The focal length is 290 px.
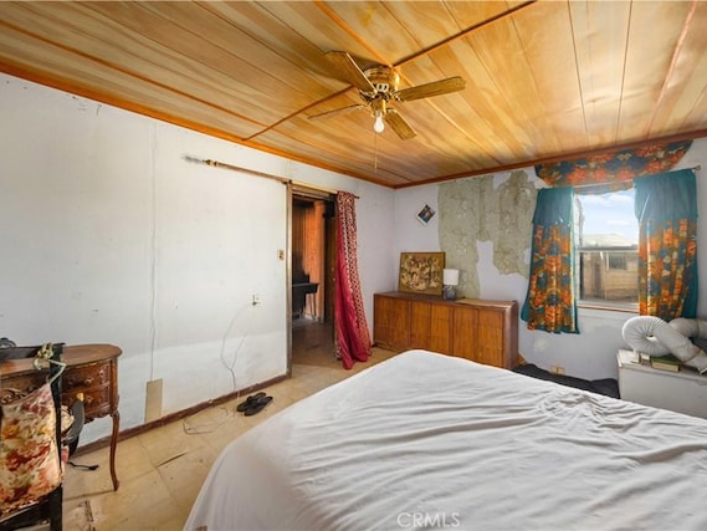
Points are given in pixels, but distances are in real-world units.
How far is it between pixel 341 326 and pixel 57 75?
310 centimetres

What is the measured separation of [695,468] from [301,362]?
3.32 m

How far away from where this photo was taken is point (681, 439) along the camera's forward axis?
99 centimetres

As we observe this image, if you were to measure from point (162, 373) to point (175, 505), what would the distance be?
1.05 metres

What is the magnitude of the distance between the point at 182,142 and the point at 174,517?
2509mm

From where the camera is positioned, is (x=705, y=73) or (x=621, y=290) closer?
(x=705, y=73)

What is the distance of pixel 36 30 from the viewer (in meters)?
1.45

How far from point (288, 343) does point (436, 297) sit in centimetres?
201

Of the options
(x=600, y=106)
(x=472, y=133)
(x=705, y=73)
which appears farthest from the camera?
(x=472, y=133)

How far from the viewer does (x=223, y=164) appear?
2622 mm

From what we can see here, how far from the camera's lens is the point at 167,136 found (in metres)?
2.33

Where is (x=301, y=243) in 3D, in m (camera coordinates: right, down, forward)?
(-1.08, -0.47, 6.08)

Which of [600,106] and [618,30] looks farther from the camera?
[600,106]

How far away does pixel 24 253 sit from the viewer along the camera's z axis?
1.83 meters

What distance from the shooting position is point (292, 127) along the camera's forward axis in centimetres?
243

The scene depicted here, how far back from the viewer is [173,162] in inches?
93.1

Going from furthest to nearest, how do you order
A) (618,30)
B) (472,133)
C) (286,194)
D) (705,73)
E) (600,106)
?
(286,194) → (472,133) → (600,106) → (705,73) → (618,30)

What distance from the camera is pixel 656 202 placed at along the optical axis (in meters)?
2.49

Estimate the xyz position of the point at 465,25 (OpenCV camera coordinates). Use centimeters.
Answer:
(51, -109, 128)

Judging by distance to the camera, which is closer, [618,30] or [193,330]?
[618,30]

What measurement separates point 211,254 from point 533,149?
10.8ft

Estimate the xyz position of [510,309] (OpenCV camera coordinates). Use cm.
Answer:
(175, 48, 309)

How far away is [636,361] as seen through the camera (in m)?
2.31
